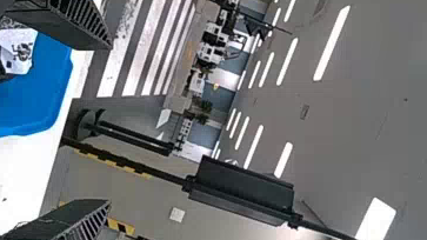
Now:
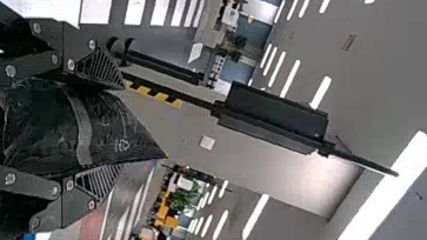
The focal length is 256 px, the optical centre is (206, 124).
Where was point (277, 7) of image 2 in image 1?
[239, 76]
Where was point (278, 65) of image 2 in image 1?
[242, 129]
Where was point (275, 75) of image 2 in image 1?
[241, 138]
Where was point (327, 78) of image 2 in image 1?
[289, 144]
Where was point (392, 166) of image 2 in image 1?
[356, 234]
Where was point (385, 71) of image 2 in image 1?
[338, 140]
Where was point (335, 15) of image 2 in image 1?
[290, 88]
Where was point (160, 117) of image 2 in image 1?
[128, 188]
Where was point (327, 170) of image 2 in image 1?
[298, 237]
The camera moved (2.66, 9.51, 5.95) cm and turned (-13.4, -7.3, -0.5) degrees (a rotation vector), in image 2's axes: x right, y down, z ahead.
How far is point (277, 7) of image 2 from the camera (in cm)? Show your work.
Match in image 1: (239, 76)
Lens distortion: small
Corrected for the turn = (239, 76) rotated by (13.4, 7.3, 0.5) degrees = (278, 8)
Shift in x = 278 − 277 = 1 px, too small to triangulate
Depth by eye ≈ 1099.4 cm
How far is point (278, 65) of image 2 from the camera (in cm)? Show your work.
Match in image 1: (242, 129)
Lens distortion: small
Corrected for the turn = (242, 129) rotated by (13.4, 7.3, 0.5) degrees = (278, 68)
Shift in y = 68 − 65 = 3 px, too small to triangulate
Depth by eye ≈ 806.6 cm
